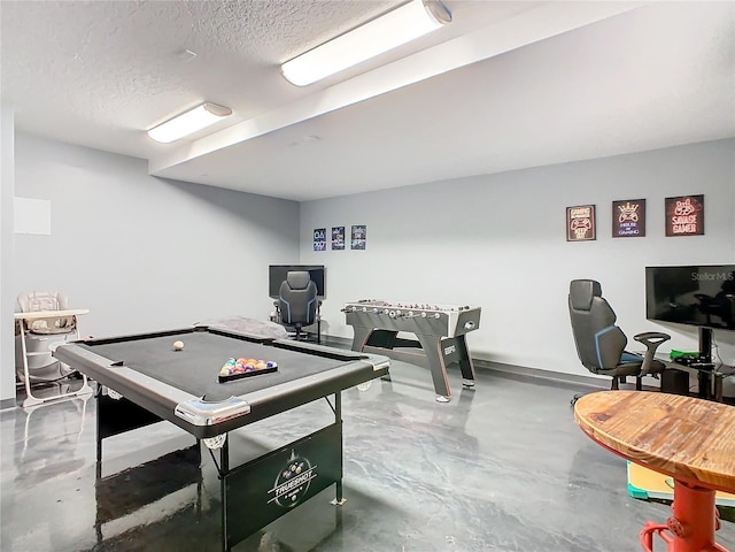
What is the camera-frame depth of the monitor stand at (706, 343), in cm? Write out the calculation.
Edge pixels: (705, 327), (705, 363)
True span across the line of sight ≈ 30.7 cm
Span in pixels = 363 - 327 = 36 px
Focal length ≈ 390 px
Distance from the camera = focal length * true span / span in pixels = 390 * 30.7 / 36 = 332.6 cm
